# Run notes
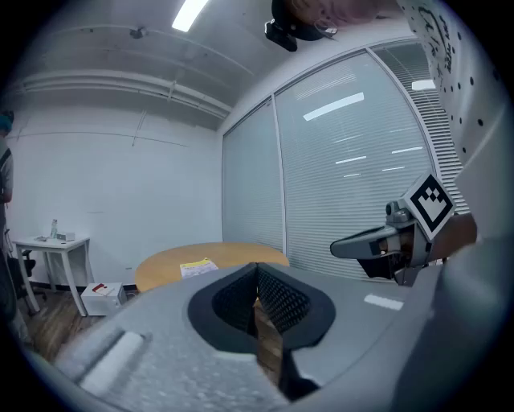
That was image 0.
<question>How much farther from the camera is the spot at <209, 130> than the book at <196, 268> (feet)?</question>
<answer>5.1ft.</answer>
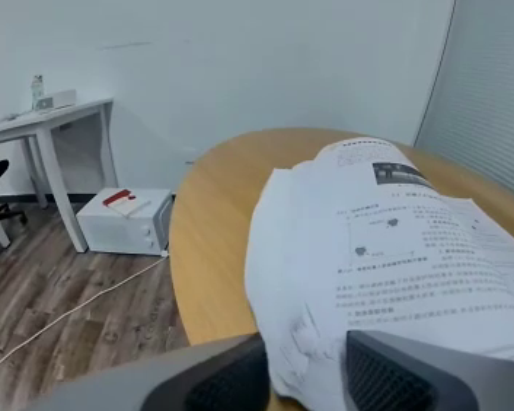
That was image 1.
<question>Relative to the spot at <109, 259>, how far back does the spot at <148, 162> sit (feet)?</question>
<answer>1.1ft.</answer>
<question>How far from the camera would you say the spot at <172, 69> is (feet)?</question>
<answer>4.2ft.</answer>
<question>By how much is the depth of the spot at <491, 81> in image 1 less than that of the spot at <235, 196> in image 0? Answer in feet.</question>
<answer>3.4ft.</answer>
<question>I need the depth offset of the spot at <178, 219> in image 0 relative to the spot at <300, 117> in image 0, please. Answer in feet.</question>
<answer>2.3ft.</answer>
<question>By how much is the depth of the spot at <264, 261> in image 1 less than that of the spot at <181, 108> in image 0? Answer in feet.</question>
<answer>5.2ft.</answer>
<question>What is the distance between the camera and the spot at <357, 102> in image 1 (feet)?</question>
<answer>4.4ft.</answer>
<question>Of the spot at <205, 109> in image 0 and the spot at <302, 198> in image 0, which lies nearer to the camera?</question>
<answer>The spot at <302, 198> in image 0.</answer>
